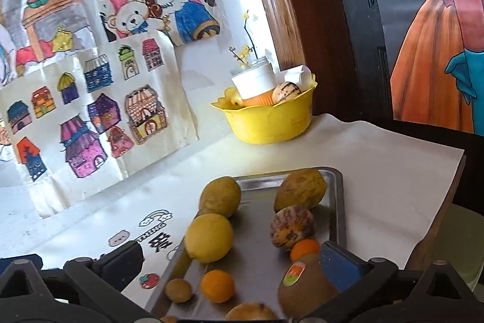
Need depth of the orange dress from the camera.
0.584 metres
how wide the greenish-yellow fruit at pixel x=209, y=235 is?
0.056 metres
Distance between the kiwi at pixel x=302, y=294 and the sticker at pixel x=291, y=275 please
0.019 metres
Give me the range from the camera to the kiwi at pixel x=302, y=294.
0.210 metres
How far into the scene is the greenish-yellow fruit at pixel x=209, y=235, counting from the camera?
0.313 metres
